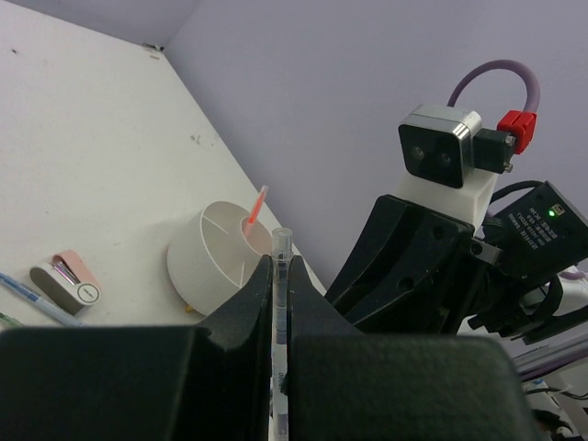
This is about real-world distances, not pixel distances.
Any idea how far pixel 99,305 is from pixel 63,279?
2.1 in
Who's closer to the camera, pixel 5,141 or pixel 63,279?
Pixel 63,279
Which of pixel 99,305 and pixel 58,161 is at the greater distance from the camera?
Pixel 58,161
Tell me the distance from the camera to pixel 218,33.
32.3 in
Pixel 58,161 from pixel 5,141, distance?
2.1 in
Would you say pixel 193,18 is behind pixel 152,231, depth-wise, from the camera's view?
Yes
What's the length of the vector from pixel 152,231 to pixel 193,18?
23.7 in
